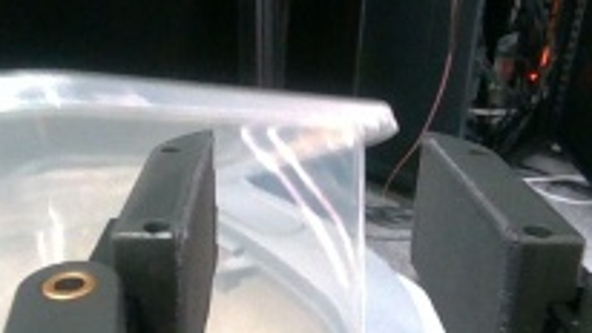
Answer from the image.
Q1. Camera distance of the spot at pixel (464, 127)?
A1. 66 inches.

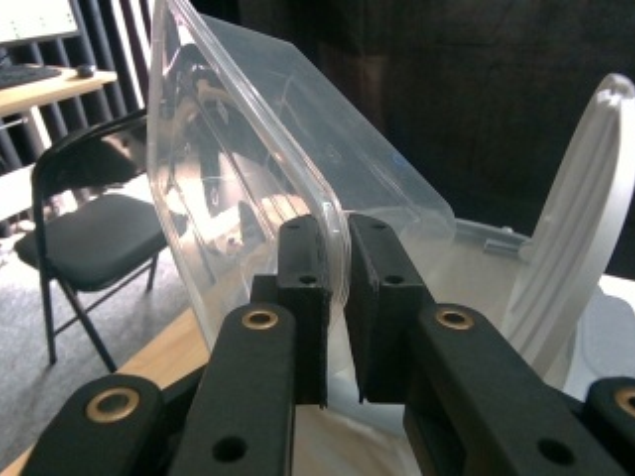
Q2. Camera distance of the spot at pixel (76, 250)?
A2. 42 inches.

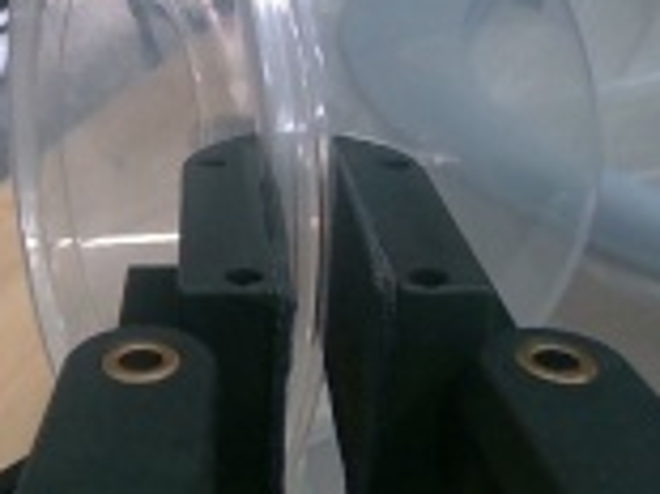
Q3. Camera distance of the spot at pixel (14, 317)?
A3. 18 inches.

